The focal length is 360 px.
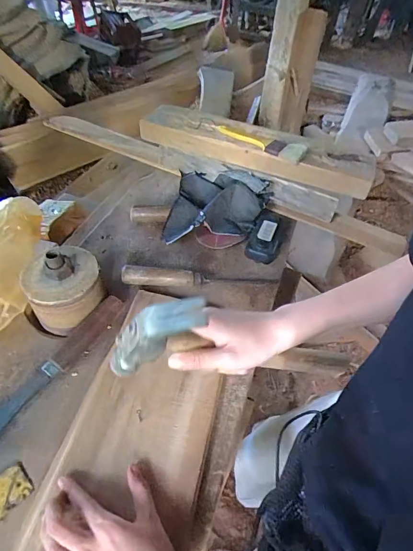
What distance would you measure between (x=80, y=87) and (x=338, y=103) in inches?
71.33

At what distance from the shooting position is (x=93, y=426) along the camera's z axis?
0.406 meters

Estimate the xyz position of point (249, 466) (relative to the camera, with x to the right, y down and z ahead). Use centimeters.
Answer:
(8.1, 36.3, 68.1)

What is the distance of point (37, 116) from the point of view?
191.7cm

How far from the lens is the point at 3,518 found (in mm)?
356

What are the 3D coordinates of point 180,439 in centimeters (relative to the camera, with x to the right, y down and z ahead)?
(-3.0, 18.7, 41.2)

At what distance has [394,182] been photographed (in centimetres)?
191.7

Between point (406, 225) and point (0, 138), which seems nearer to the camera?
point (0, 138)

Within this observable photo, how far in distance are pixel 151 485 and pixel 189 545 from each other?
66 millimetres

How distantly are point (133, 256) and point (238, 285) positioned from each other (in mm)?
184

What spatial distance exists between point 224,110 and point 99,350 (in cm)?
246.6

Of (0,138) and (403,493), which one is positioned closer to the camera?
(403,493)

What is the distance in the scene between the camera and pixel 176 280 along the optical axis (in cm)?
55.5

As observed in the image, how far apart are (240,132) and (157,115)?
6.62 inches

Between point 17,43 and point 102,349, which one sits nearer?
point 102,349

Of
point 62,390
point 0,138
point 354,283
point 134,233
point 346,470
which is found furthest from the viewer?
point 0,138

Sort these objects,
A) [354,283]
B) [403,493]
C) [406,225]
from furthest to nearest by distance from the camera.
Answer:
[406,225]
[354,283]
[403,493]

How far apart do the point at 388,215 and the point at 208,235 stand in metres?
1.574

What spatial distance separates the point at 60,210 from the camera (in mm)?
735

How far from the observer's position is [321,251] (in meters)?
1.475

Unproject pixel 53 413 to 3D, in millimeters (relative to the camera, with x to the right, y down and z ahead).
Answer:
(-182, 165, 428)

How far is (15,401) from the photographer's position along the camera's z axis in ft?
1.425

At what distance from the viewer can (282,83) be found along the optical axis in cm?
210.4
